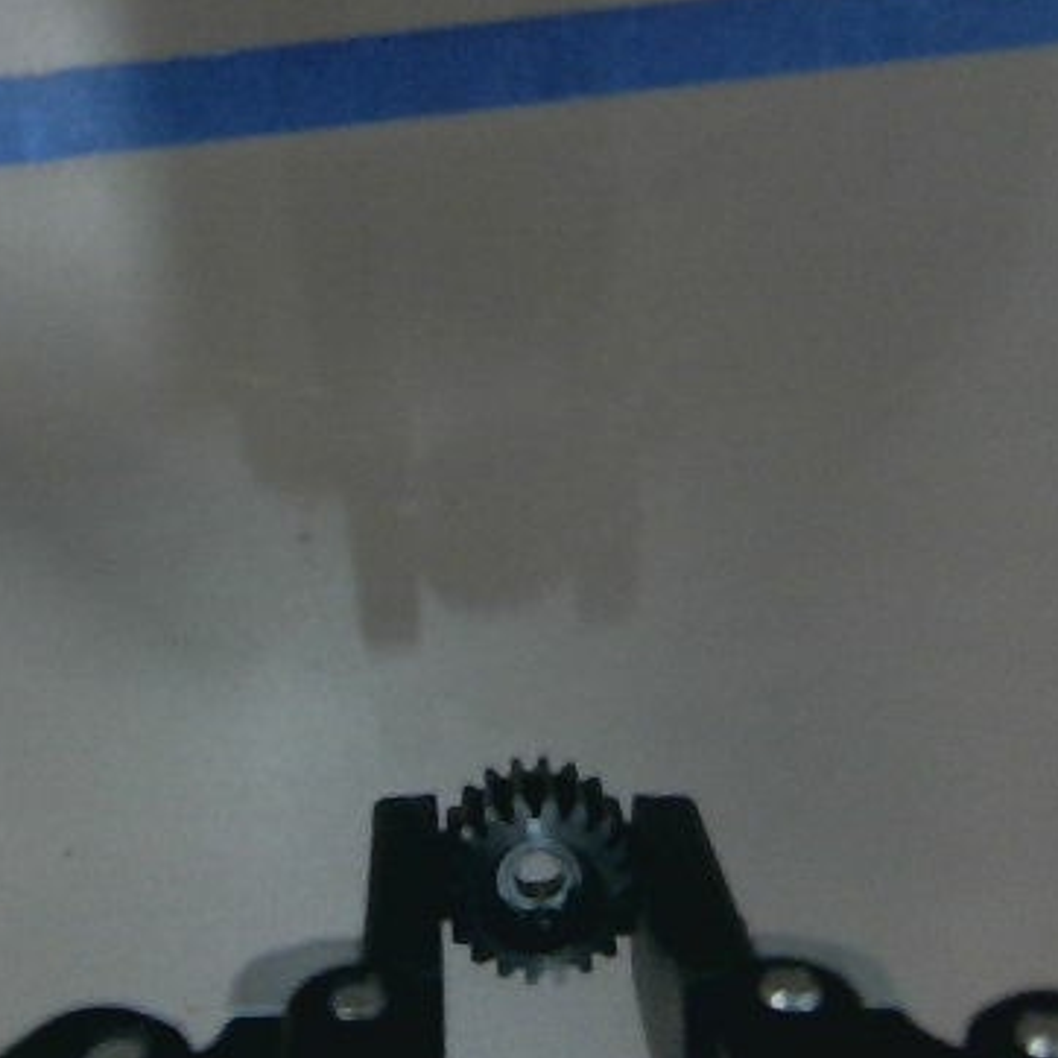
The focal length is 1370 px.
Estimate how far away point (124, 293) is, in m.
0.164
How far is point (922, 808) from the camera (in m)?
0.205
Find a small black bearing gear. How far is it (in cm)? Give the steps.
Location: (542, 840)
Edge pixels: (536, 763), (545, 967)
Size in the image = √((545 − 536)² + (967 − 763)²) = 204 px
Actual size ≈ 2.1 cm
Distance = focal length × actual size / size in the image = 1370 × 2.1 / 204 = 14.1 cm
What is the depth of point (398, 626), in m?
0.184
